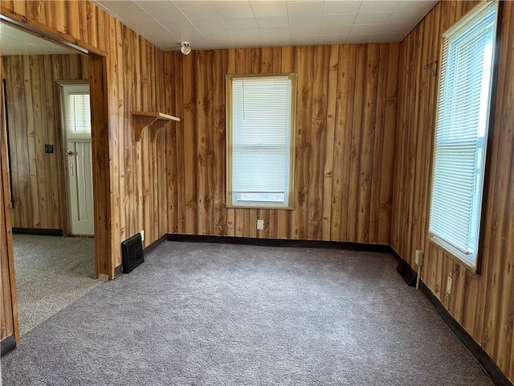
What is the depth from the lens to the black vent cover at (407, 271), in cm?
310.4
